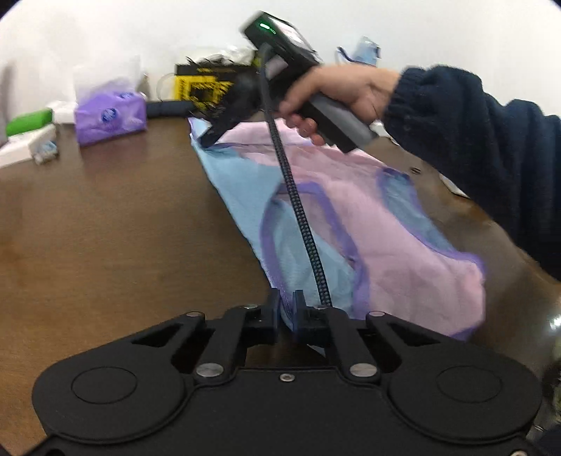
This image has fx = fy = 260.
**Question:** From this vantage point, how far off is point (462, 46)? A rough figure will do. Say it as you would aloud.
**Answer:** Sixty-four centimetres

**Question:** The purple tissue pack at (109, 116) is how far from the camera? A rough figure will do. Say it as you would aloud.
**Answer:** Thirty-five centimetres

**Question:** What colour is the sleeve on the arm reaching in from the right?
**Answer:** The sleeve is dark navy blue.

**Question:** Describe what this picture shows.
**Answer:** A hand reaches in from the right holding a black device above a pink and blue cloth with purple edging on a brown table, with various small items at the back and black gripper parts in the foreground.

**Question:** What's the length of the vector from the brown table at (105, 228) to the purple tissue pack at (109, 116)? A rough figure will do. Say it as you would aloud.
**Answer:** Twenty-eight centimetres

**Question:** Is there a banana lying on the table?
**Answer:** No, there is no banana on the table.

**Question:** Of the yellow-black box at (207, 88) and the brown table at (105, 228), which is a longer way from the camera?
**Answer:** The yellow-black box

